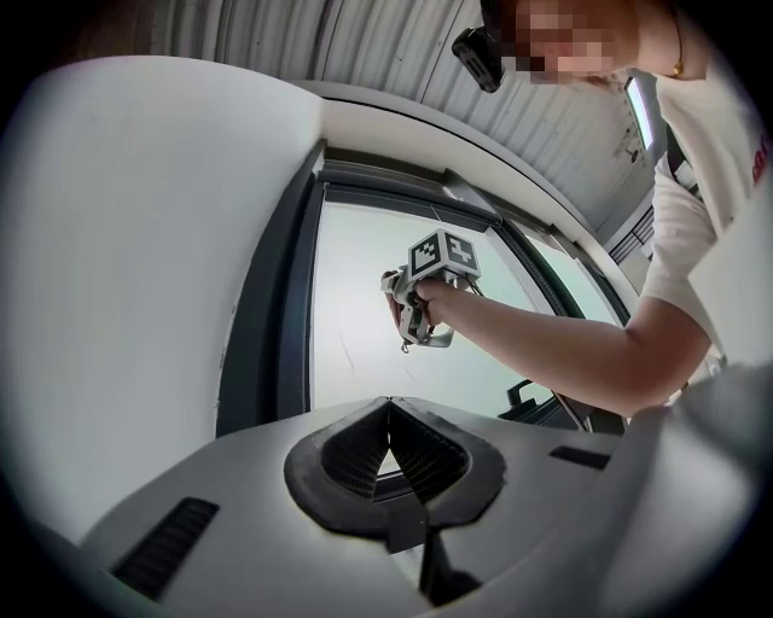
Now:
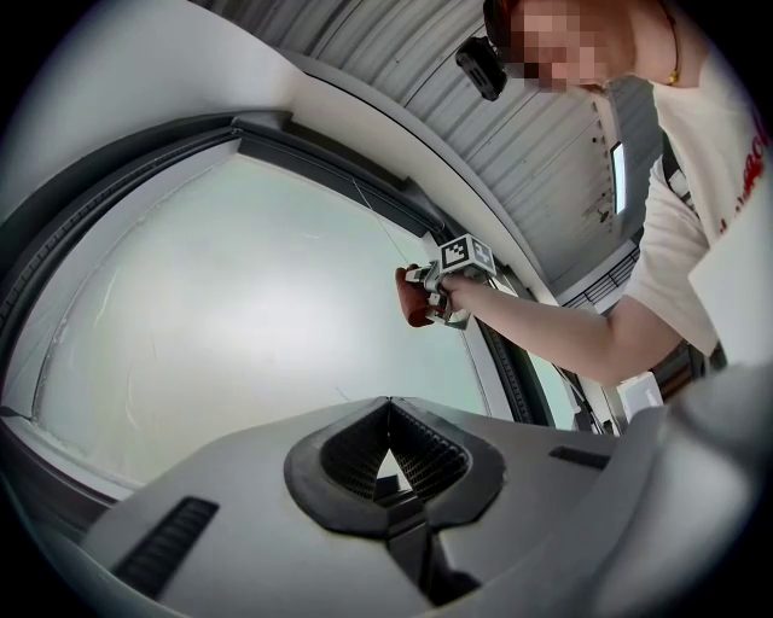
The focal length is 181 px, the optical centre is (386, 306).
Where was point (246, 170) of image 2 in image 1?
[347, 218]
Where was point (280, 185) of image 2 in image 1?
[379, 225]
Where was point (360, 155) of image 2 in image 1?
[398, 160]
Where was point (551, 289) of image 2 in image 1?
[597, 237]
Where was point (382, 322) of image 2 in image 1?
hidden
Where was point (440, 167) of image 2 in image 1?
[471, 151]
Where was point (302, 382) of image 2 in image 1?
[477, 362]
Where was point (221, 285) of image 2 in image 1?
hidden
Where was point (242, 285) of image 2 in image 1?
hidden
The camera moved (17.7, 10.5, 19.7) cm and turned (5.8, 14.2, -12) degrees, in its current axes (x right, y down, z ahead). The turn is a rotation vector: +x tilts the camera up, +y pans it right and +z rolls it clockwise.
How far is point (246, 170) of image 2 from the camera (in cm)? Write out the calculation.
Match in image 1: (347, 218)
Lens distortion: too large to triangulate
Depth by eye: about 36.1 cm
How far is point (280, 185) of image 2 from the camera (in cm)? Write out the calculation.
Match in image 1: (379, 225)
Lens distortion: too large to triangulate
Depth by eye: about 41.3 cm
